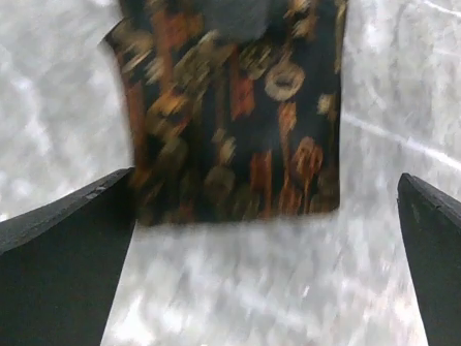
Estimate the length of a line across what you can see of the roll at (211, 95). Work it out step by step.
Real size ≈ 5.7 cm
Opposite edges: (125, 99), (340, 90)
Size in the image = √((340 − 125)² + (99 − 90)²) = 215 px
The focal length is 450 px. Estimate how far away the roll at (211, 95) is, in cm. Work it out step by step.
Distance from the camera = focal length × real size / size in the image = 450 × 5.7 / 215 = 11.9 cm
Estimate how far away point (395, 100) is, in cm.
23.6
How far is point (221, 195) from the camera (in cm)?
12.4
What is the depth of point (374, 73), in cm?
23.7
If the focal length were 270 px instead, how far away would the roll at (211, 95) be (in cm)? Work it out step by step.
Distance from the camera = focal length × real size / size in the image = 270 × 5.7 / 215 = 7.2 cm
